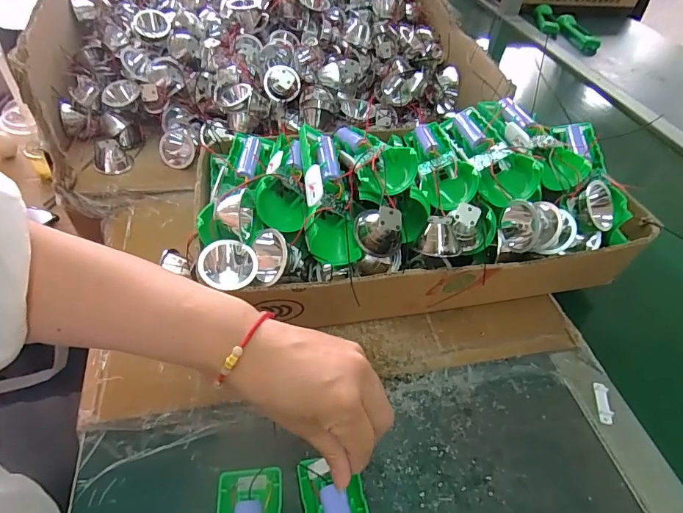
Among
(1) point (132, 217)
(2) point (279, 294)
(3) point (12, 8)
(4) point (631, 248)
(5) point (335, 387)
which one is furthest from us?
(3) point (12, 8)

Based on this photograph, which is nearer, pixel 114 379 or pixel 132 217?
pixel 114 379

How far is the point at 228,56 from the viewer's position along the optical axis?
0.548 m

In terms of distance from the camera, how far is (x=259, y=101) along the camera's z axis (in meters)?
0.514

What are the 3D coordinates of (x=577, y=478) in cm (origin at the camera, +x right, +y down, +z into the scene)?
(17.3, 16.3, 32.1)

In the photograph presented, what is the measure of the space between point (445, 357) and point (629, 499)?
159mm

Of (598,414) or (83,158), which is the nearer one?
(598,414)

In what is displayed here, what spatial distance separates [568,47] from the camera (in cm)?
88.9

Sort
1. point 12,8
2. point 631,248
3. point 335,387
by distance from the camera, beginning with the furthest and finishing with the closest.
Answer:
point 12,8, point 631,248, point 335,387

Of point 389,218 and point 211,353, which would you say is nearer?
point 211,353

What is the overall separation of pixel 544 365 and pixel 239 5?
20.75 inches

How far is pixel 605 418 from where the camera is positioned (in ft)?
1.143

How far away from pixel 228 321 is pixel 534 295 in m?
0.303

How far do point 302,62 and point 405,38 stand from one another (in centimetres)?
14.3

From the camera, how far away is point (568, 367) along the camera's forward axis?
0.382 m

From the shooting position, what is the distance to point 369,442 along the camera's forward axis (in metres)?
0.262

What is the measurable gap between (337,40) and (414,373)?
1.395ft

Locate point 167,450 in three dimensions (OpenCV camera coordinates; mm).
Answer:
(-129, 144, 324)

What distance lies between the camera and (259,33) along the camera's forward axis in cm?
56.2

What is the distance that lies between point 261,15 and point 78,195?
311 millimetres

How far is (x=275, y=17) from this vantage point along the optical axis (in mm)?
571

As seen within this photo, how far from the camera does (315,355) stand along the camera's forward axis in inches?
10.30

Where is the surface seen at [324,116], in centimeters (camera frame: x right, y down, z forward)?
(-1.9, -16.2, 50.7)
